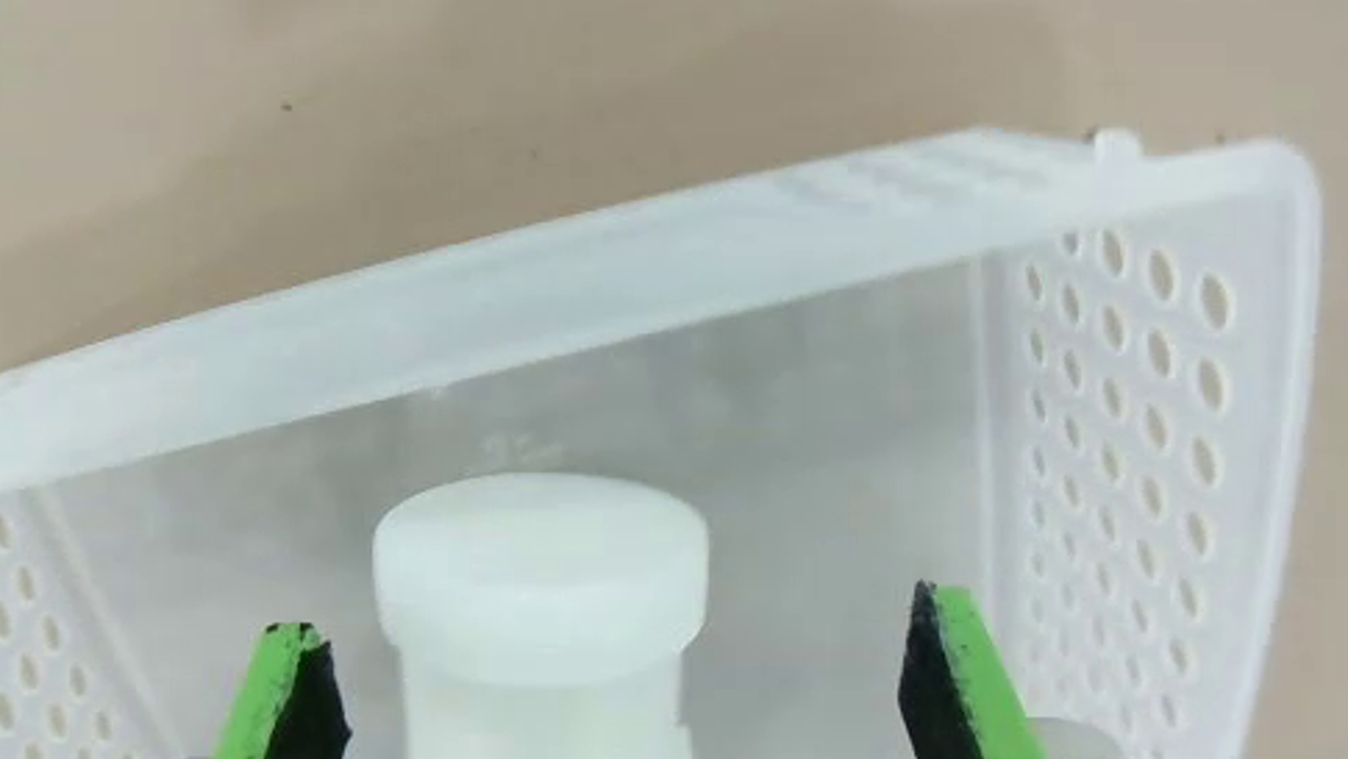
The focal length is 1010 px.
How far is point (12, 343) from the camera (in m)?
0.16
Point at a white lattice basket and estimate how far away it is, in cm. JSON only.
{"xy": [1001, 362], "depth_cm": 18.5}
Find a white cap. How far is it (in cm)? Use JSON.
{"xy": [512, 579], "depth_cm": 13.4}
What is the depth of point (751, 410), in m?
0.18
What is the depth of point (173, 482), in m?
0.18
